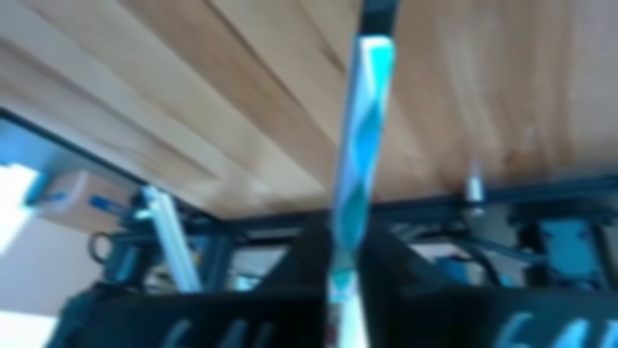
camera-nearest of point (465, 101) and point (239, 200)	point (465, 101)
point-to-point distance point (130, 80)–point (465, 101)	20.5cm
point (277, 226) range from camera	37.3cm
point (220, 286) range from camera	39.5cm
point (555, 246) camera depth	21.3cm
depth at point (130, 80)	19.9cm
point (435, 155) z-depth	22.8cm
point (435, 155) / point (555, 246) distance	10.1cm
